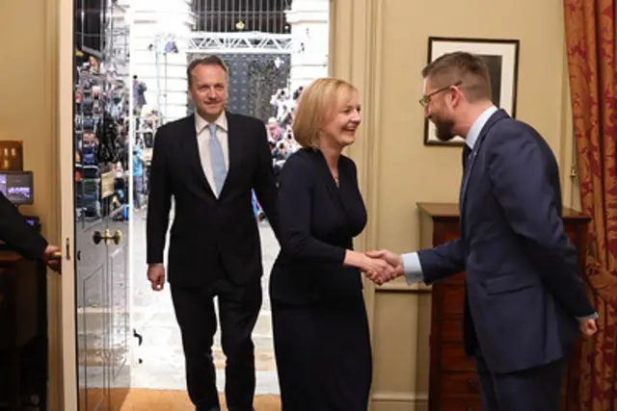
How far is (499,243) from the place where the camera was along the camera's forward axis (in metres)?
2.08

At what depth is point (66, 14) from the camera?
8.98ft

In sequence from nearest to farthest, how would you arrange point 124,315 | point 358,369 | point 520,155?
point 520,155 < point 358,369 < point 124,315

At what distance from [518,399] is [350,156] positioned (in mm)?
1683

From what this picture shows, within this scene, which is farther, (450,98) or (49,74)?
(49,74)

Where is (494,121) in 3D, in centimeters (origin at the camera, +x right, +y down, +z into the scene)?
(55, -25, 211)

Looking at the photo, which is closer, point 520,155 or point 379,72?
point 520,155

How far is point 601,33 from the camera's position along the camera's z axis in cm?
335

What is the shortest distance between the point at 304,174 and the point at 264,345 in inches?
119

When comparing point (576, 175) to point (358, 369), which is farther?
point (576, 175)

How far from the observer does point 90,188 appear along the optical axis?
122 inches

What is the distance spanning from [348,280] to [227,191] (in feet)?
2.60

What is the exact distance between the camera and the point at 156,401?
3857mm

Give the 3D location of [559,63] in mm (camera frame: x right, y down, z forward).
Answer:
(1235, -701, 3521)

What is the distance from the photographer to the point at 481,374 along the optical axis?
2.31 m

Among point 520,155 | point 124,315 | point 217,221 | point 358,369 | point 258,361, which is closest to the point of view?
point 520,155

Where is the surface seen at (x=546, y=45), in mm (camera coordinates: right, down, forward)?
(1166, -785, 3516)

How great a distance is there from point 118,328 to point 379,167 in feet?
5.15

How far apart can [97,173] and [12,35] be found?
0.85 metres

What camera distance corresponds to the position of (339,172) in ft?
8.56

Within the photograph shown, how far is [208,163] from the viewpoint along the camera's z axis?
10.3 ft

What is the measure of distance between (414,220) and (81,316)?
1.63 m

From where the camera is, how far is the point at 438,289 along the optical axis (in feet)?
10.3
